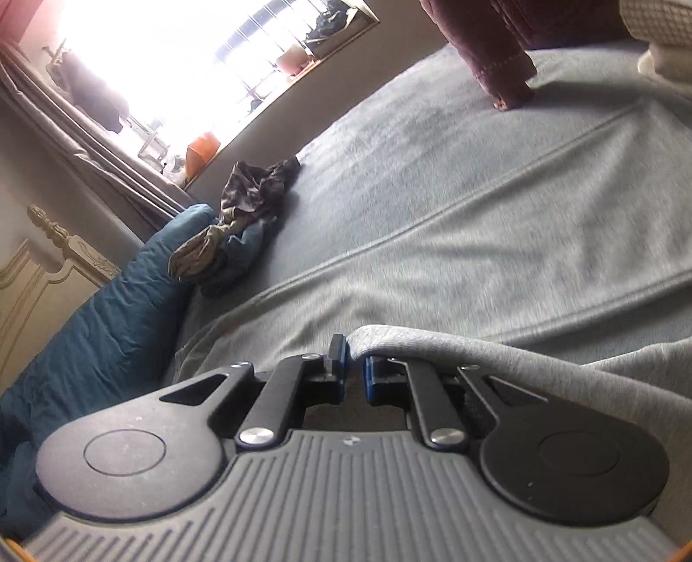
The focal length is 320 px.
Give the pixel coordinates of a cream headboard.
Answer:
(40,272)

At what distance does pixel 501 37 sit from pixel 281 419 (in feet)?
1.829

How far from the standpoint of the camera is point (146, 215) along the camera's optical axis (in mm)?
1436

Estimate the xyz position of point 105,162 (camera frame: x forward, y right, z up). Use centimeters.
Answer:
(126.9, -132.9, 63.8)

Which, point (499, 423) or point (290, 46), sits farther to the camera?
point (290, 46)

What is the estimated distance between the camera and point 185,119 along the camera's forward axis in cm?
193.1

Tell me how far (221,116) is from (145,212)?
0.986 m

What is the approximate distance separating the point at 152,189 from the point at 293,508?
6.108 ft

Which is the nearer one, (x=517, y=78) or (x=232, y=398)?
(x=232, y=398)

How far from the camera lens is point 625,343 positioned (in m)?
0.184

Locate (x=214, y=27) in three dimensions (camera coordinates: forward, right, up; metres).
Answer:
(1.571, -0.967, 1.774)

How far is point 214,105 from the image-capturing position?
1907mm

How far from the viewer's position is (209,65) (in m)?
1.738

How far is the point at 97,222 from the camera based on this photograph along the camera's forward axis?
1.279m

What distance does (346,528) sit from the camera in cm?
3.8

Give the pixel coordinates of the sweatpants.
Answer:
[476, 268]

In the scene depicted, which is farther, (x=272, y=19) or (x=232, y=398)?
(x=272, y=19)

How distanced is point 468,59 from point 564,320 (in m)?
0.428

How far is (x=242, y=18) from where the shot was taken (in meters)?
1.569
